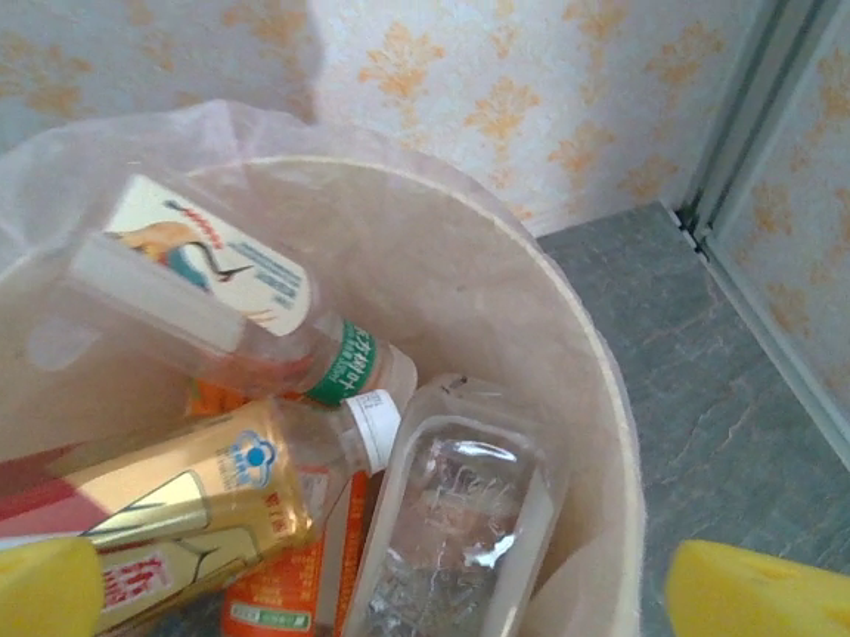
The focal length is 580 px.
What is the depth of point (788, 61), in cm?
41.3
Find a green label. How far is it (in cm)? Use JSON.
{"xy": [350, 372], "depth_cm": 22.7}
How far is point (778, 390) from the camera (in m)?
0.461
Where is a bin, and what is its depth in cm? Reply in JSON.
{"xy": [422, 257], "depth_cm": 25.5}
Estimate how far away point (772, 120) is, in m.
0.456
